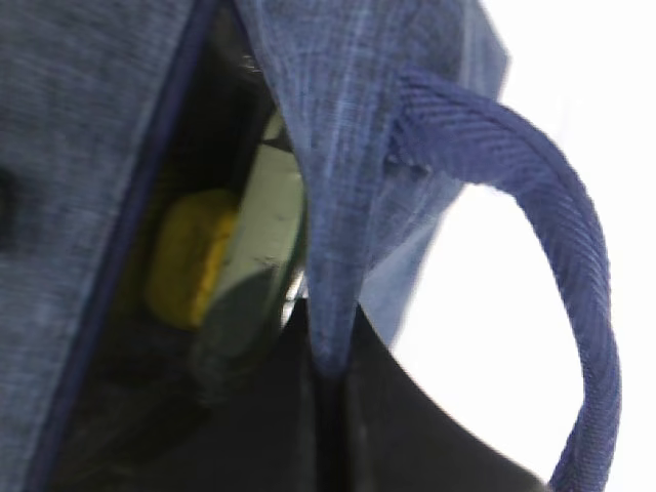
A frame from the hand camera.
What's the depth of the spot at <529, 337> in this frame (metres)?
0.290
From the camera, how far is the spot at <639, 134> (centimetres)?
28.5
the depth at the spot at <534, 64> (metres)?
0.299
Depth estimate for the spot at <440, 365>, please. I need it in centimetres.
29.9
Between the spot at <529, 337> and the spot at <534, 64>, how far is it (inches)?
6.3
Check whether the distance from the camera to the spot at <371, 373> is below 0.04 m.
No.
